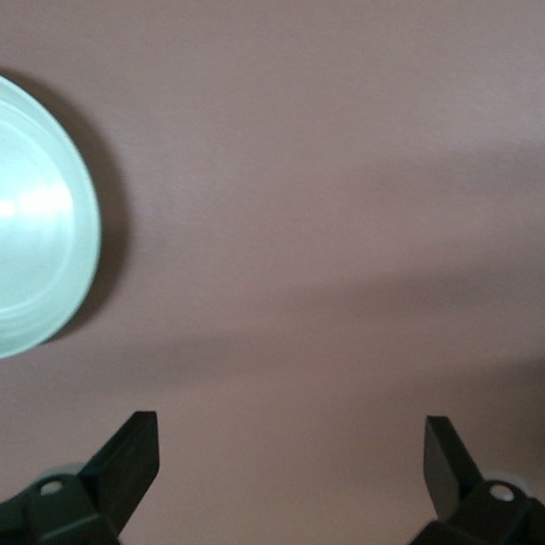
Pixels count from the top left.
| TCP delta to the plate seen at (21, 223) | Left by 7.8 inches, up by 3.2 inches and forward by 6.2 inches |
